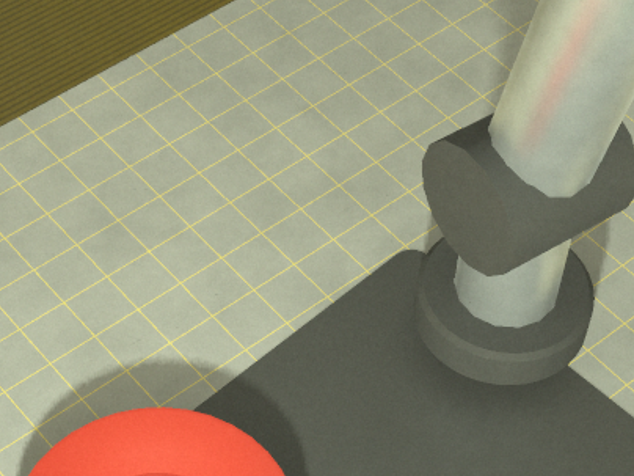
Okay, point (474, 313) versus point (482, 90): which one's closer to the camera?
=> point (474, 313)
I'm wondering how far point (63, 472) is from point (506, 32).
=> 52.4 centimetres
In terms of distance to the camera, which is greater: point (506, 32) or point (63, 472)?
=> point (506, 32)
Distance of point (462, 303) from the lens?
=> 110.7 centimetres
Depth estimate for point (546, 195), please.
=> 98.6 centimetres
Please estimate how far point (482, 90) lies from point (546, 195).
=> 31.0 centimetres
Where along the depth axis is point (462, 347), counting from the camera?
=> 108.9 centimetres
Give the 3D distance separating point (474, 313) and point (462, 303).
=> 1.3 centimetres
